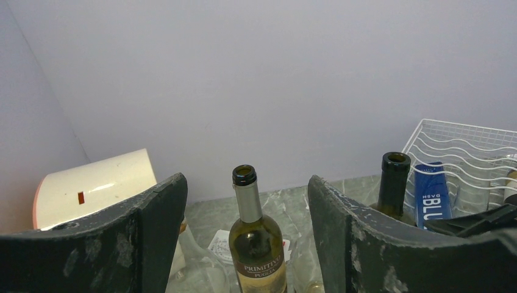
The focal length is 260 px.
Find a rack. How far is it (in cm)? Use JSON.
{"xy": [472, 149], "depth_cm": 62.1}
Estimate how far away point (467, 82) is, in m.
0.646
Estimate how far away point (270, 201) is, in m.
0.696
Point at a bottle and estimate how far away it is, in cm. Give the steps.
Location: (255, 234)
Edge pixels: (229, 233), (278, 226)
Apparent size = √((278 - 229)² + (233 - 226)²) = 49 px
Real size ≈ 6.6 cm
Distance = focal length · real size / apparent size = 260 · 6.6 / 49 = 35.0 cm
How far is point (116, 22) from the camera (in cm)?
53.5
